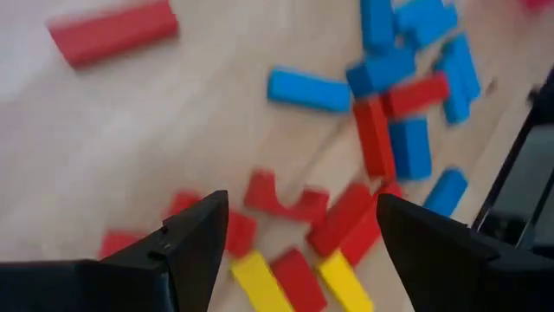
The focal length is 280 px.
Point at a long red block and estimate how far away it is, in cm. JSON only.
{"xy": [409, 98], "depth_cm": 28.6}
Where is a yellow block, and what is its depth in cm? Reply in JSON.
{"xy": [251, 269], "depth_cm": 21.7}
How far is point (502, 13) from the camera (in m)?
0.381
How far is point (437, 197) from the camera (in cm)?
31.0
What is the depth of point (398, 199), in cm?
9.7
